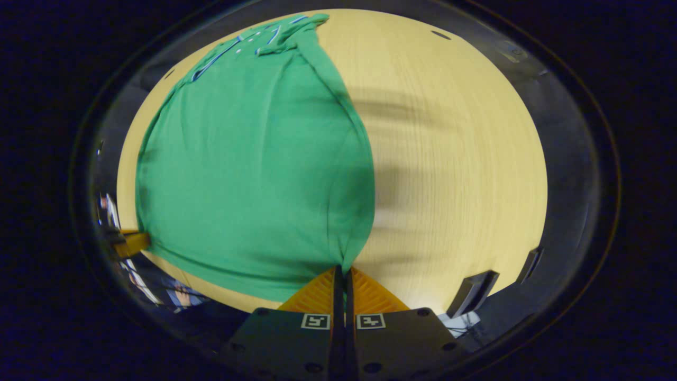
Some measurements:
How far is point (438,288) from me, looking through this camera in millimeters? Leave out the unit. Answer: 126
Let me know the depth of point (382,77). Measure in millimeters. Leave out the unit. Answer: 133
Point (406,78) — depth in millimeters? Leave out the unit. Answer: 133
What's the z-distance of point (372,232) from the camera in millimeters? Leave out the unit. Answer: 129
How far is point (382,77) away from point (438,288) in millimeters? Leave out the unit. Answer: 254
